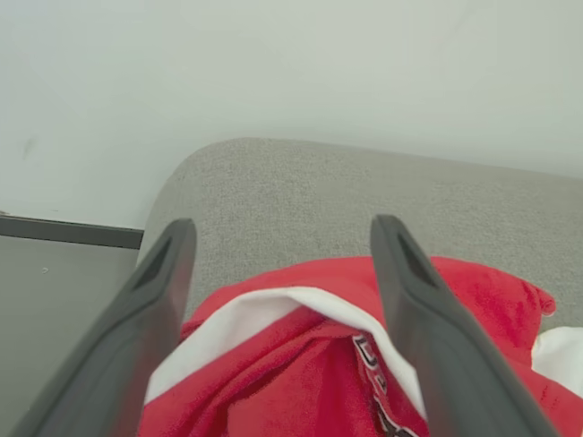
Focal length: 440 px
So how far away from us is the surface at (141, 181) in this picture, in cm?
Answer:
58.2
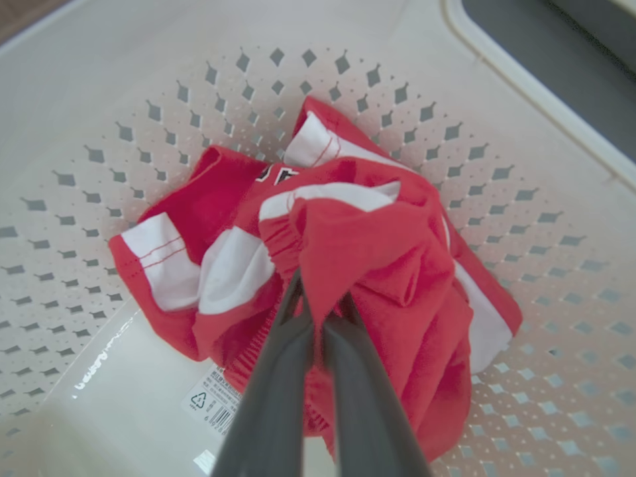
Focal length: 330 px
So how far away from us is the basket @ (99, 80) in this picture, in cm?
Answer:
9.8
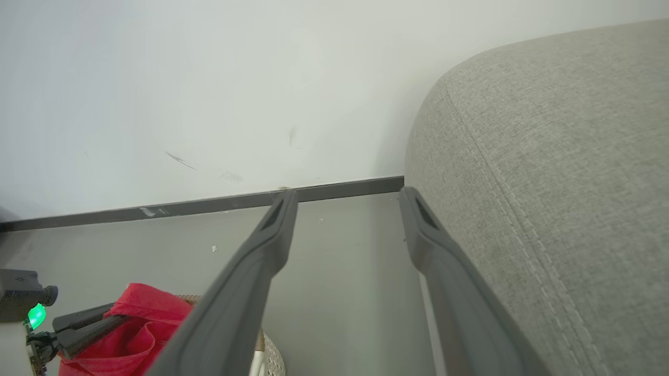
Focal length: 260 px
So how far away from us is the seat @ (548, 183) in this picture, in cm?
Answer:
12.6
